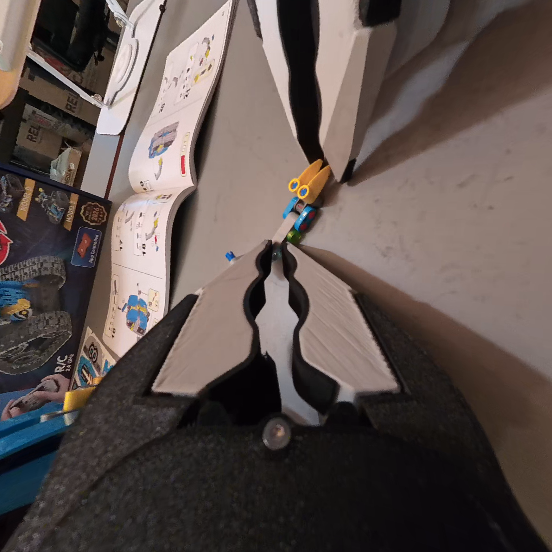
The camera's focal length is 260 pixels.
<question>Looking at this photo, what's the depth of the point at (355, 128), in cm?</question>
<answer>10.3 cm</answer>
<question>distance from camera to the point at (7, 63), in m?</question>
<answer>0.278 m</answer>
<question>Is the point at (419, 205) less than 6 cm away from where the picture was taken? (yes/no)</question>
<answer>No</answer>
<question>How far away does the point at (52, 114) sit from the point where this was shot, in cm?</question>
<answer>142.8 cm</answer>
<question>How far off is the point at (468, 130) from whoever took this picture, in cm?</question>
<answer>10.3 cm</answer>
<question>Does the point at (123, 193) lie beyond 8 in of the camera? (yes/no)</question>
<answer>Yes</answer>
